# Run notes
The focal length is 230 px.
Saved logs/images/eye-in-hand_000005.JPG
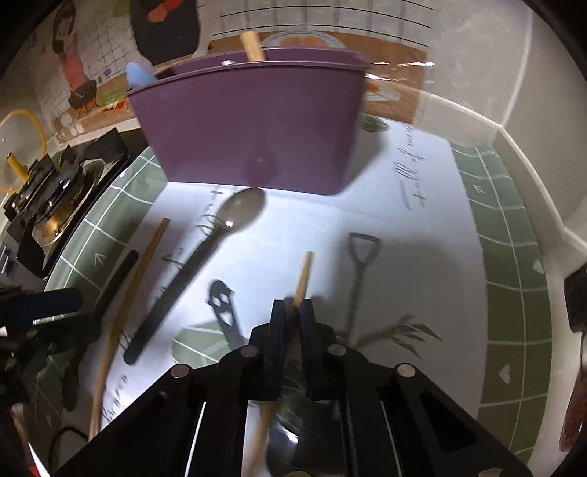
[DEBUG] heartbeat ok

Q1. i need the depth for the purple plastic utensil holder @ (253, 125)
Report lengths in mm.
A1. roughly 133 millimeters

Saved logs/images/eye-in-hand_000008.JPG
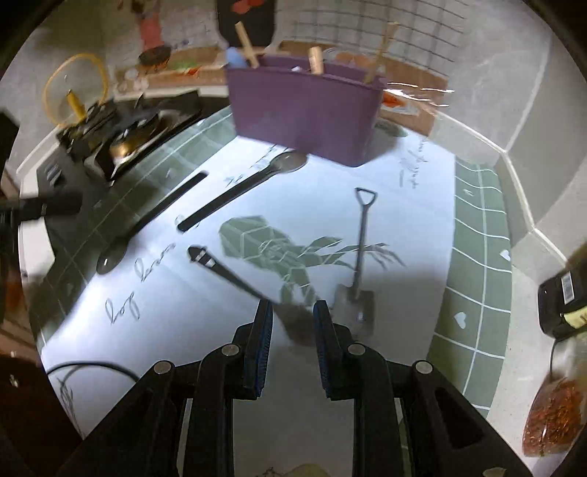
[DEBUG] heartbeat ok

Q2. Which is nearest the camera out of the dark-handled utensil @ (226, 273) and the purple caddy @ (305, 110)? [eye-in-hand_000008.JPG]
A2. the dark-handled utensil

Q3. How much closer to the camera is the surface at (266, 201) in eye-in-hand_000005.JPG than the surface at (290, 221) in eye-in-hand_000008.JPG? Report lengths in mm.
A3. 28 millimeters

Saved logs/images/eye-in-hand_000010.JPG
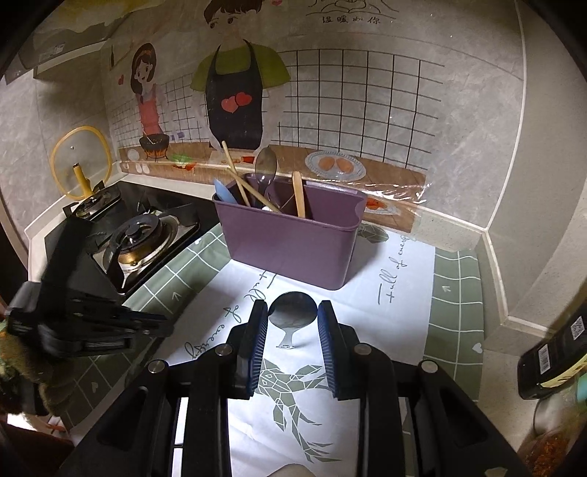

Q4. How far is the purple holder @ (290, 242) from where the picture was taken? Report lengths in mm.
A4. roughly 267 millimeters

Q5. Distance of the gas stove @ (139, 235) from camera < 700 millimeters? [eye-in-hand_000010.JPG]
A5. yes

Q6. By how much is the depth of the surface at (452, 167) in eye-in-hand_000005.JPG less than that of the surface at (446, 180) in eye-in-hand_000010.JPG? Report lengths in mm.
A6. 98 millimeters

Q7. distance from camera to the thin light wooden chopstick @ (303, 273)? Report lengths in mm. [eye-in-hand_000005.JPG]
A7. roughly 143 millimeters

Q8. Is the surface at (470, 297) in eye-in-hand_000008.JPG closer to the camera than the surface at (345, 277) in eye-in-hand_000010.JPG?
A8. yes

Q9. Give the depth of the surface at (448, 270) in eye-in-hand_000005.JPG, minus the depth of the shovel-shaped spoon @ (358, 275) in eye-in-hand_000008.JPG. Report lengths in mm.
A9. -39 millimeters

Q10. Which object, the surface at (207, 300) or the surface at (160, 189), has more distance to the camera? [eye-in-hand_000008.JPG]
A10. the surface at (160, 189)

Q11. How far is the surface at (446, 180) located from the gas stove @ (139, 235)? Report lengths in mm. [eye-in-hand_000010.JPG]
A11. roughly 556 millimeters

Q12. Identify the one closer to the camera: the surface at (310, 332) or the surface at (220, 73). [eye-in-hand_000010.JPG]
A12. the surface at (310, 332)

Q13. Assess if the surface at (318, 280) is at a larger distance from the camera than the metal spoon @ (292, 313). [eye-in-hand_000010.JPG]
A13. yes

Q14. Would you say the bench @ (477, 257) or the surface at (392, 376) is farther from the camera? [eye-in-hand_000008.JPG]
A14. the bench @ (477, 257)

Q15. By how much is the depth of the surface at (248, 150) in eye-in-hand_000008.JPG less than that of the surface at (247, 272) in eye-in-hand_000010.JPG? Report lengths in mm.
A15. 59 millimeters

